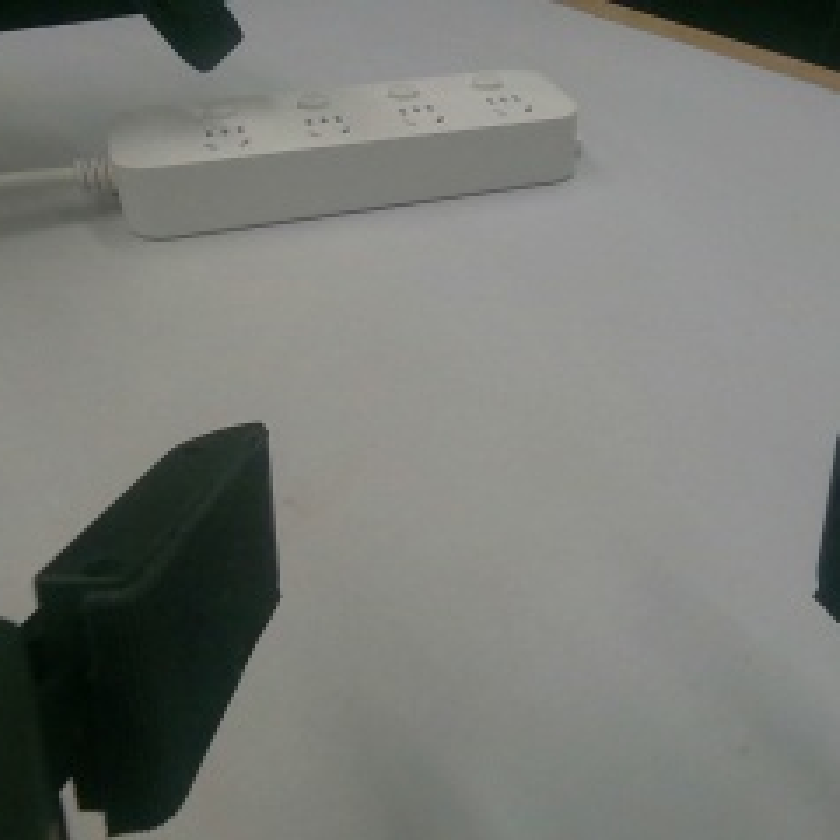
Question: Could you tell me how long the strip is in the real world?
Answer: Approx. 19.2 cm.

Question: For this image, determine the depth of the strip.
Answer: Approx. 30.7 cm.

